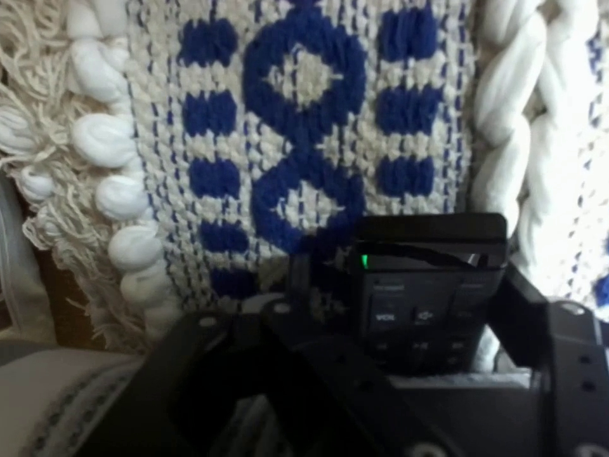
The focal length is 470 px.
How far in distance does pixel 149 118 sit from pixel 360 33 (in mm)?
75

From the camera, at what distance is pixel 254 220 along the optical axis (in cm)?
16.9

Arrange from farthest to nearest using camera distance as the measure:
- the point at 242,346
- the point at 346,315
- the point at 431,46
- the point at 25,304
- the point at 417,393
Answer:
the point at 25,304, the point at 346,315, the point at 431,46, the point at 242,346, the point at 417,393

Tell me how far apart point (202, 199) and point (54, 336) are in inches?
11.17

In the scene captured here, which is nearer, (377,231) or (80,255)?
(377,231)

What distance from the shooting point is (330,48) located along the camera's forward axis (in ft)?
0.48

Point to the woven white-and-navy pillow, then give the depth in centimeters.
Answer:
(373, 146), 15.1 centimeters

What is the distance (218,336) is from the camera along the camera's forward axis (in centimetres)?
10.9

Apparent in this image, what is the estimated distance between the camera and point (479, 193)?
5.78 inches

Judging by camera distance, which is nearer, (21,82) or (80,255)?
(21,82)

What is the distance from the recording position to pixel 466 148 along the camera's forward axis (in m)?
0.14

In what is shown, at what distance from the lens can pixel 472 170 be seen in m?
0.15

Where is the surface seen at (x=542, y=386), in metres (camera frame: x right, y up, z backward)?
(0.048, -0.032, -0.093)

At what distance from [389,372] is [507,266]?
5.5cm

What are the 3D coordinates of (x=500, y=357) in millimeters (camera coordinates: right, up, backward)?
(71, -46, -168)

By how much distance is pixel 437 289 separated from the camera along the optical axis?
0.14 meters

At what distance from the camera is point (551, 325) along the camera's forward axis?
0.11 meters

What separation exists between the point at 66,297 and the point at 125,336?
6.74 inches
